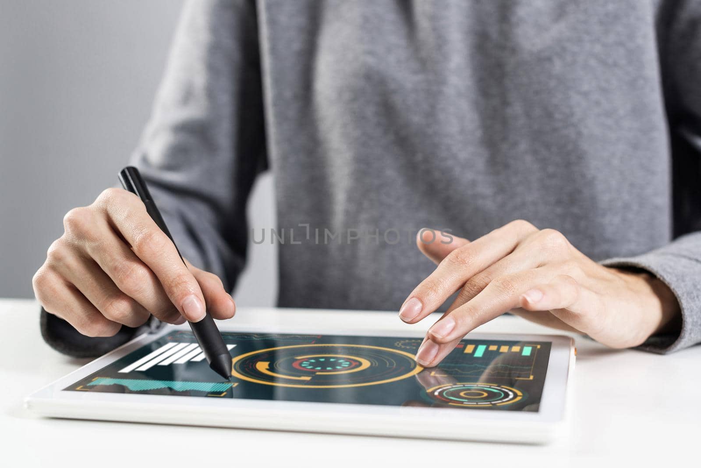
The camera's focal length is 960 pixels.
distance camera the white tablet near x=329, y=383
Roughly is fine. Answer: 18 inches
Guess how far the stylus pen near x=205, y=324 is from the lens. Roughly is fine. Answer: 19 inches
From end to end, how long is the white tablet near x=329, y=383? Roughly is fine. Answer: 10 inches
